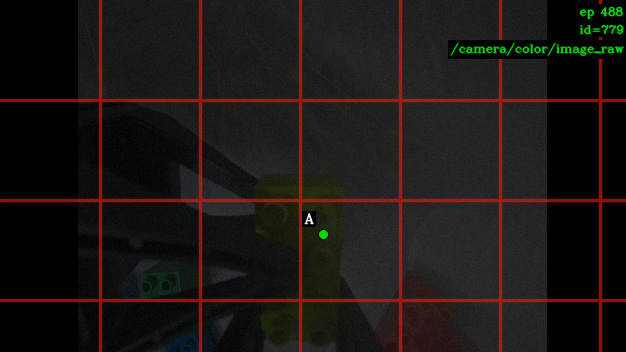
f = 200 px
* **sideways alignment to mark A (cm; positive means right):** 0.8
